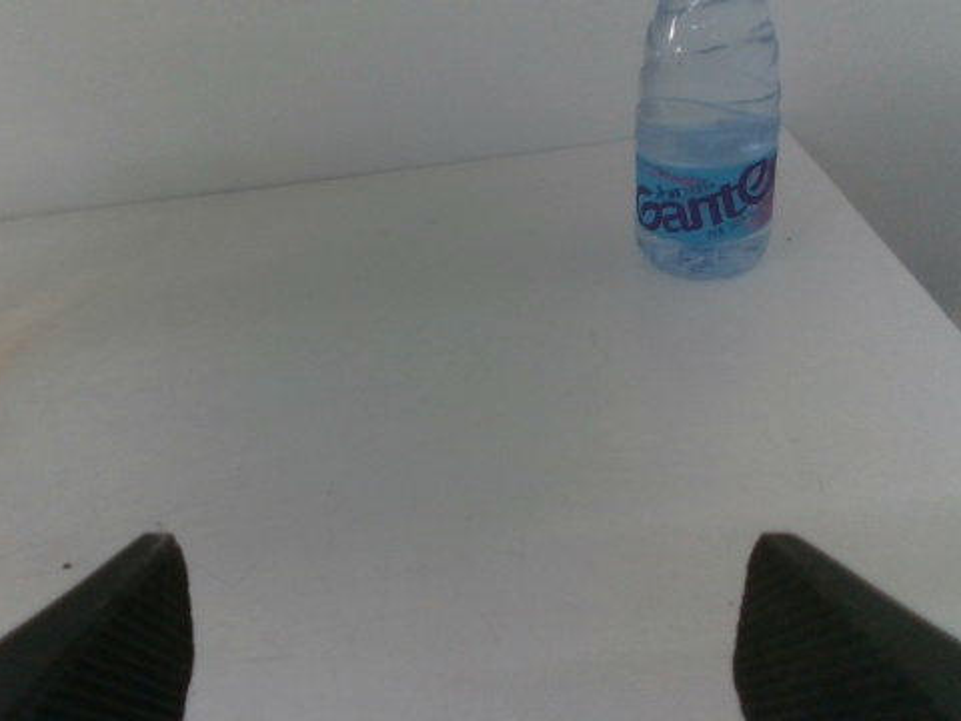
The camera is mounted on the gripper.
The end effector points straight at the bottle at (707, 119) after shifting 12 cm to the right and 3 cm up.
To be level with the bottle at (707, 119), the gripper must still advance 32 cm.
